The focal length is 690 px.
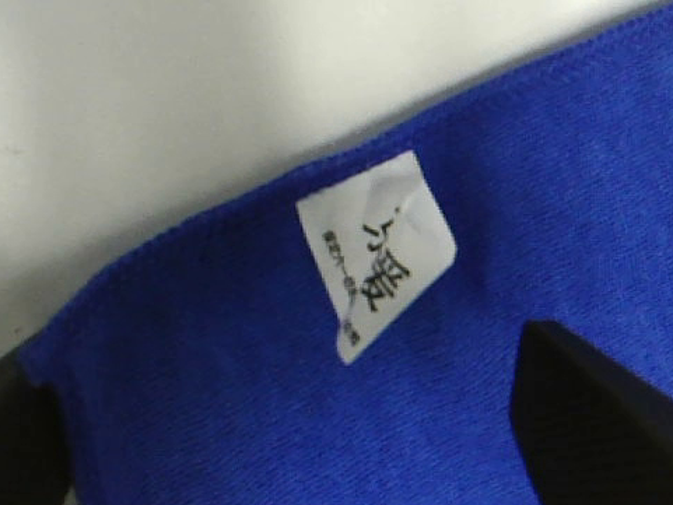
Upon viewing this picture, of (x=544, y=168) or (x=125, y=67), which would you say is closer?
(x=125, y=67)

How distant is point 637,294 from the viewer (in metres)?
0.161

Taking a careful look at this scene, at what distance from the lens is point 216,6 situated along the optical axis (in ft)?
0.385

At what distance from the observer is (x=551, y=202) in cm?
14.8

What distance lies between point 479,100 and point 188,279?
65 millimetres

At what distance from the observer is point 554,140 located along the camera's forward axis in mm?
145

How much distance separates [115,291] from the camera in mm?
120

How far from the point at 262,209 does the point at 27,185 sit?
0.040 m

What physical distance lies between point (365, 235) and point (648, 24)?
0.077m

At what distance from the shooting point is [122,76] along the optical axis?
0.115 metres

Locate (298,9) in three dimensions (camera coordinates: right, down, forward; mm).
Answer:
(-7, -44, 122)

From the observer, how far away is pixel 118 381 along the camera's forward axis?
0.408 ft

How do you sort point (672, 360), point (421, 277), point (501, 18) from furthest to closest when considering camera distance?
point (672, 360), point (501, 18), point (421, 277)

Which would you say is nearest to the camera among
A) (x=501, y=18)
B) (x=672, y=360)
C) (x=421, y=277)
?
(x=421, y=277)

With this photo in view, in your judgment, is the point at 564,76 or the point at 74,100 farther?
the point at 564,76

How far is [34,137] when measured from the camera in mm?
113

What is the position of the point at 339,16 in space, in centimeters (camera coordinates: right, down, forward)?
(0.1, -4.4, 12.5)

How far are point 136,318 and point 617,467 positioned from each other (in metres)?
0.079

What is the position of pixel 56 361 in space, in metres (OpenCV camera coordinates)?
(-0.043, 0.017, 0.107)

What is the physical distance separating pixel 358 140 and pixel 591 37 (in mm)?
53

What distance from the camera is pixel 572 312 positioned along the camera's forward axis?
0.156 metres

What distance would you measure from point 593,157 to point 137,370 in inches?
4.01
